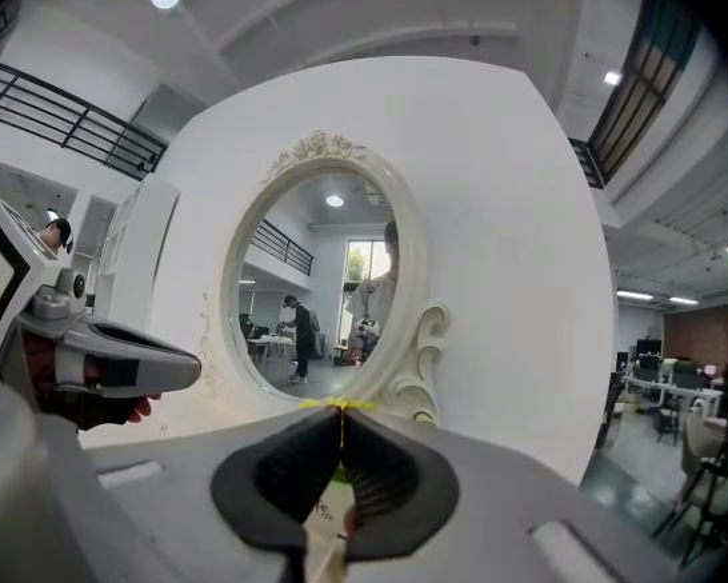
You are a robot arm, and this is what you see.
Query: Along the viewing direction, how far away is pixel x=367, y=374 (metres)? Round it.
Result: Approximately 0.32 m
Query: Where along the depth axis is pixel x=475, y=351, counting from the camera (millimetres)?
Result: Approximately 300 mm
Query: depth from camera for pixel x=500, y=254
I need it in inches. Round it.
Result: Approximately 13 in
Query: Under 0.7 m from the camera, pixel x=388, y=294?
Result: Yes
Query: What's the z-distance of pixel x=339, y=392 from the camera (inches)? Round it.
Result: Approximately 13 in
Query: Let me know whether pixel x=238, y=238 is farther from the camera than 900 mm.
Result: No
